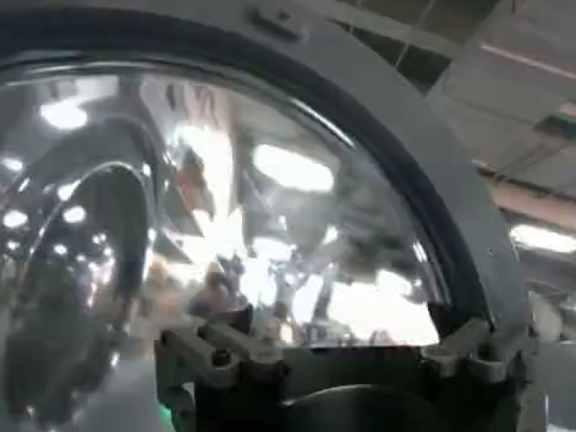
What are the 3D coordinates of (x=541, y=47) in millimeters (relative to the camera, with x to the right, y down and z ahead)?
(2136, -1427, 3204)

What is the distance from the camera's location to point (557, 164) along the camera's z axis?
230.51 inches

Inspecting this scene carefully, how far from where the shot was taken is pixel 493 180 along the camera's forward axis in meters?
6.994

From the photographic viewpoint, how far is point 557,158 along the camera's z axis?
5726 mm

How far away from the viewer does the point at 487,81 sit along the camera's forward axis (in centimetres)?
379.9

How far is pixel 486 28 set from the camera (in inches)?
136.04

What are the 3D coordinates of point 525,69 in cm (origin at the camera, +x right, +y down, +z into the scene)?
(216.5, -134.1, 348.0)

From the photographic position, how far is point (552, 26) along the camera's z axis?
9.829 feet

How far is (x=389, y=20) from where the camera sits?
4.315 meters

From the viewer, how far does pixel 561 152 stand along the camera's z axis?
5568 millimetres

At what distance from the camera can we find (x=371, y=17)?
434.9 cm

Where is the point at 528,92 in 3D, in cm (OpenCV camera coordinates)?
(236.2, -121.3, 373.8)
